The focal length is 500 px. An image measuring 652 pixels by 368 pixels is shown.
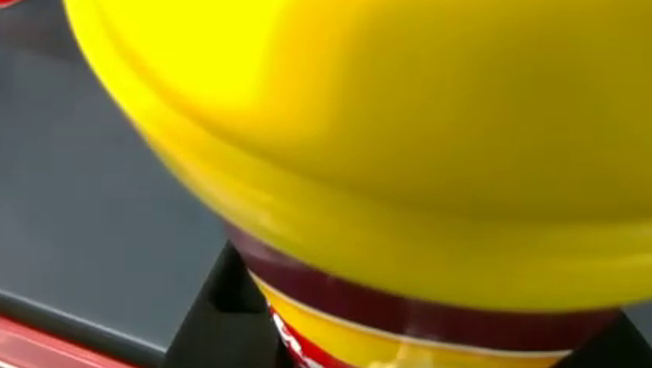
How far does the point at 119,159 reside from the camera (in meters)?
0.276

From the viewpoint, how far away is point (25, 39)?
0.317 metres

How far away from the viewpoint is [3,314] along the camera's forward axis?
0.237 meters

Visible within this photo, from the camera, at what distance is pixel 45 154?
277 mm

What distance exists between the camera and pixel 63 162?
0.275 m

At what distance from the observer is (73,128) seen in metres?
0.286

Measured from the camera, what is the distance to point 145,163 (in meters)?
0.275

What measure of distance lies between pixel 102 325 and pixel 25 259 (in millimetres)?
53

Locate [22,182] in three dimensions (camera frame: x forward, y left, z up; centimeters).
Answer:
(26.9, 15.7, 0.1)

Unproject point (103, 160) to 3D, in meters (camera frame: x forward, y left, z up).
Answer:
(0.276, 0.118, 0.012)

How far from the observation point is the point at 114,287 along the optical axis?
0.240 m

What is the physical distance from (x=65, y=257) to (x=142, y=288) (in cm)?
4.2

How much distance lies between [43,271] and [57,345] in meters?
0.036

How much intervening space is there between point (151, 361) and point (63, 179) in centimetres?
11.0

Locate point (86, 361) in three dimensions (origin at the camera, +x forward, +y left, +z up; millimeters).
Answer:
(228, 105, -78)

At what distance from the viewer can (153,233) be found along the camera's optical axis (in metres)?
0.255
